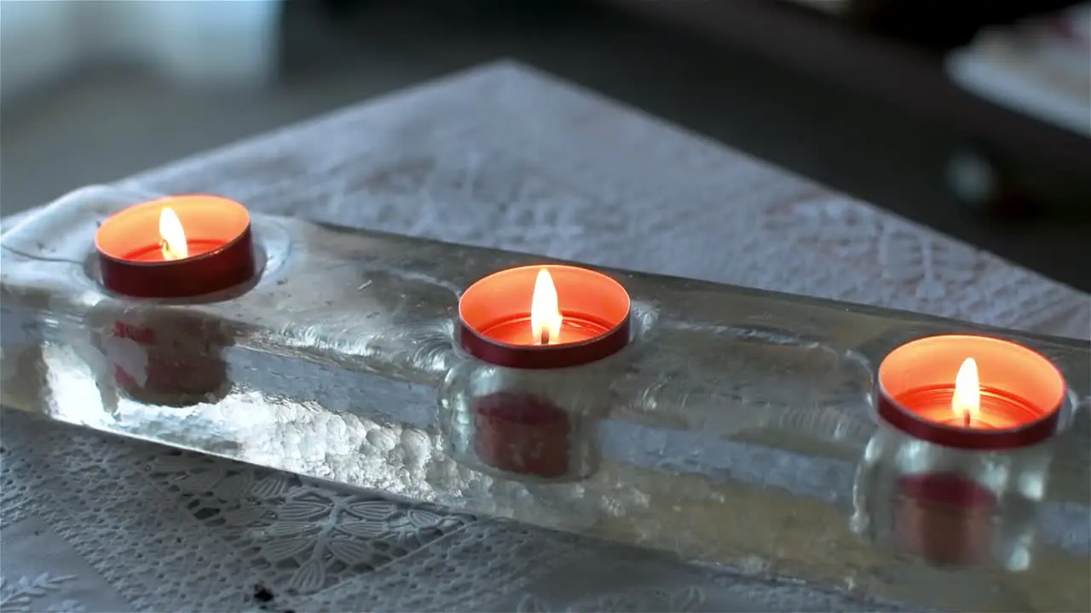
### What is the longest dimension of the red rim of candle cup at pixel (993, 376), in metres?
0.039

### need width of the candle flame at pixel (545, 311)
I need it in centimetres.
0.7

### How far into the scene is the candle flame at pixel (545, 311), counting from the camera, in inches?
16.7

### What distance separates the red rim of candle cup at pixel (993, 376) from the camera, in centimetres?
41.3

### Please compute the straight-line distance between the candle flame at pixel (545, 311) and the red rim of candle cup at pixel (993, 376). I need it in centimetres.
9.8

